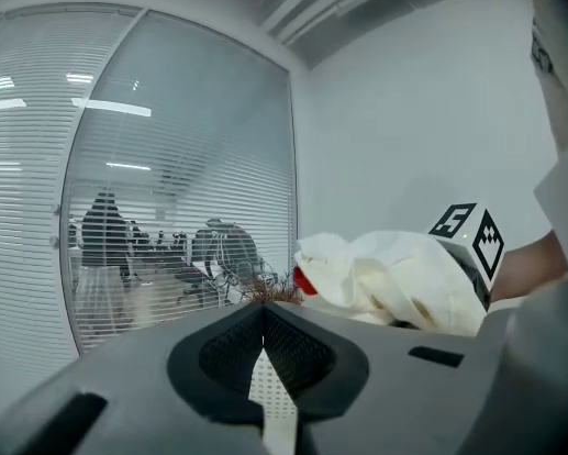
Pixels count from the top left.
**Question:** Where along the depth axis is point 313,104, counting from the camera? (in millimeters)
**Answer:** About 1186 mm from the camera.

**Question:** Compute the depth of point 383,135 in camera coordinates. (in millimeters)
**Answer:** It's about 872 mm away.

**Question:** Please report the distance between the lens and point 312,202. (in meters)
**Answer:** Estimated at 1.091 m.

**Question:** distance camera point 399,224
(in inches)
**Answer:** Approximately 32.7 in.

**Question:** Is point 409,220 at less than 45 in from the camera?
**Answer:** Yes.

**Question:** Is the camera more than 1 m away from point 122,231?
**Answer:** No.

